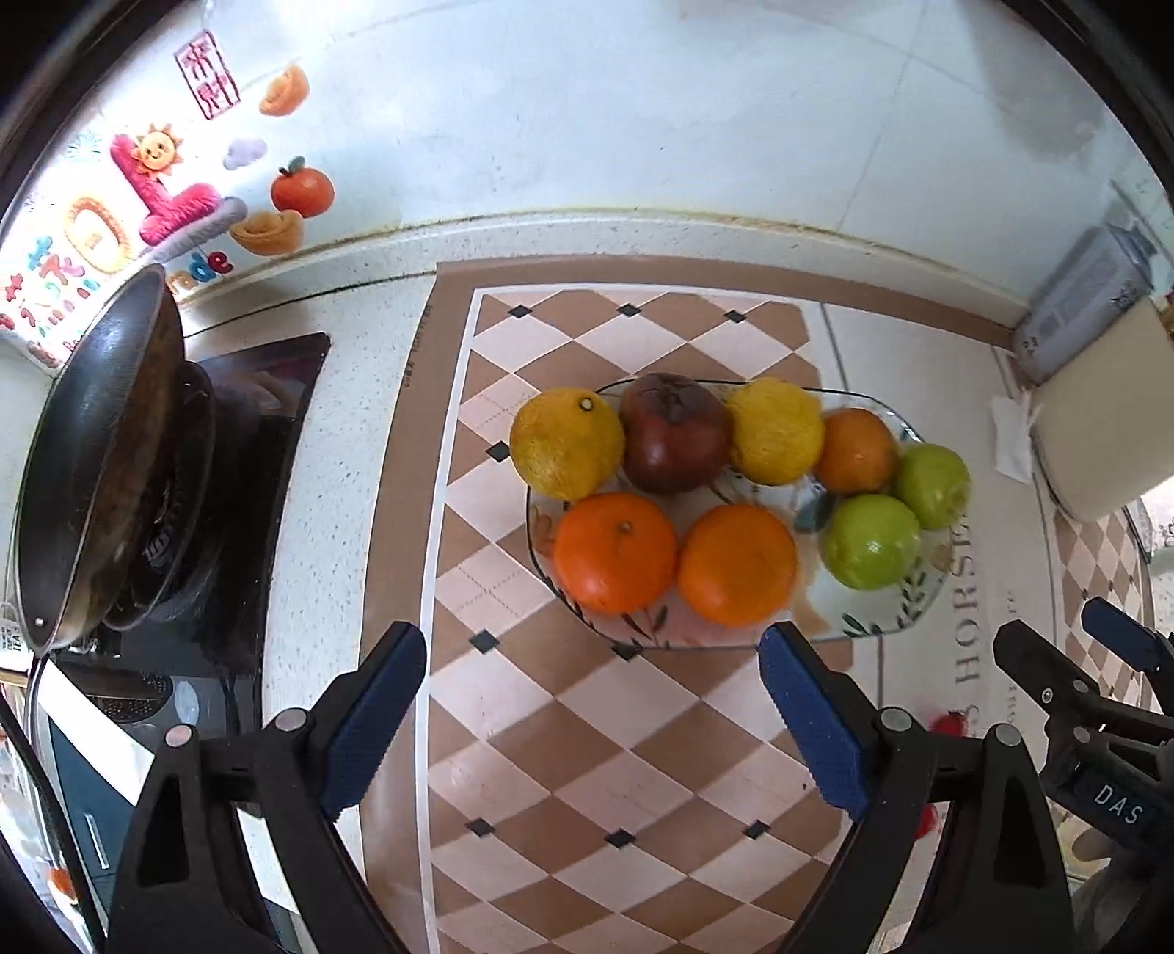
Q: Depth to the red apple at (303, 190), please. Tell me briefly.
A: About 245 mm from the camera.
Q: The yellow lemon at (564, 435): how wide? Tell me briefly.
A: Approximately 54 mm.
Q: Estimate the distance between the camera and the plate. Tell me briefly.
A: 232 mm.
